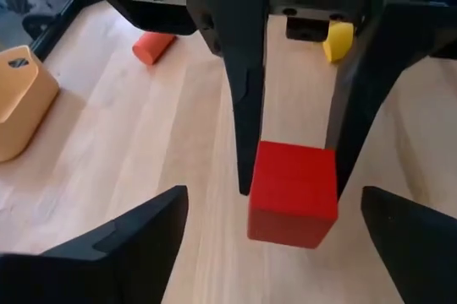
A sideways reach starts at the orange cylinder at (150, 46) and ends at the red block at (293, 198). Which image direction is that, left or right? Right
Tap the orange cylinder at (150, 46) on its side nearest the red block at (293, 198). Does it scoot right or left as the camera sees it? Left
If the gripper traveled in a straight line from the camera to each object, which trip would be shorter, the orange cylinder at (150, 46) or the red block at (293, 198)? The red block
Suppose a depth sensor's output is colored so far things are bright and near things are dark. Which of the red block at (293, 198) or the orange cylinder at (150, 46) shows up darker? The red block
